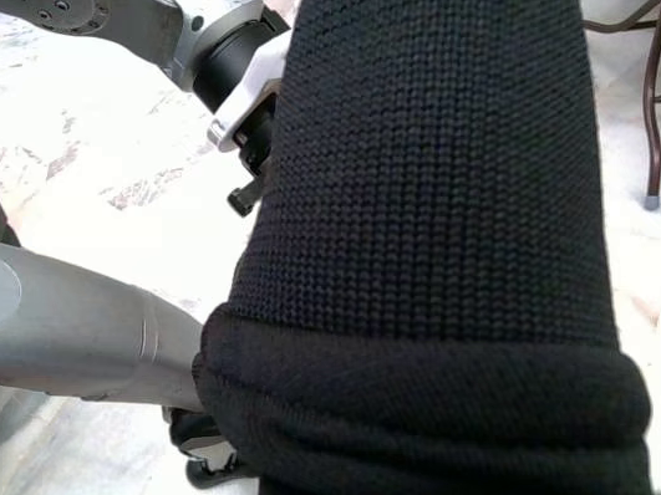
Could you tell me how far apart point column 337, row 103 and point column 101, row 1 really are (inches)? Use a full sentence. Going straight from point column 337, row 103 to point column 101, row 1 covers 8.5 in.
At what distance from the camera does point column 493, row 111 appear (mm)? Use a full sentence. Along the camera's viewing axis, point column 493, row 111 is 80 mm out.
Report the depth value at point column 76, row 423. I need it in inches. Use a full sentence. Point column 76, row 423 is at a depth of 35.8 in.
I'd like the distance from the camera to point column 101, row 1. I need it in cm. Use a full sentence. From the lens, point column 101, row 1 is about 23.9 cm away.
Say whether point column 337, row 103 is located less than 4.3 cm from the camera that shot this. no
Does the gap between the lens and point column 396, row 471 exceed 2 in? yes
